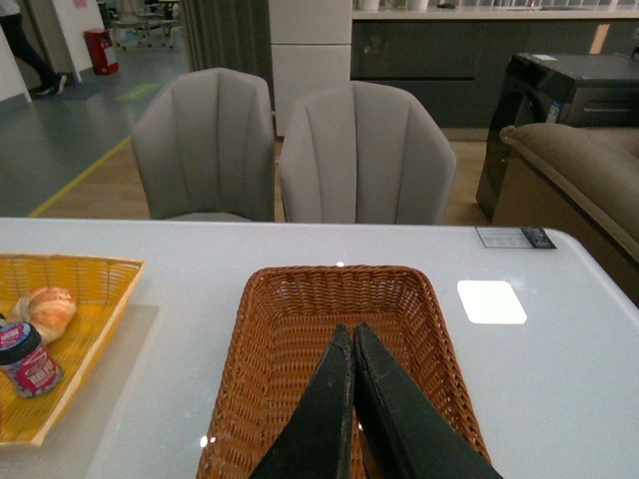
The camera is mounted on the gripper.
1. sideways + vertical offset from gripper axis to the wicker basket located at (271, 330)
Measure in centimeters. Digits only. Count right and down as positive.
(-7, 30)
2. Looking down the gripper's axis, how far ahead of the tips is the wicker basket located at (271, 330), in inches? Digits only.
13
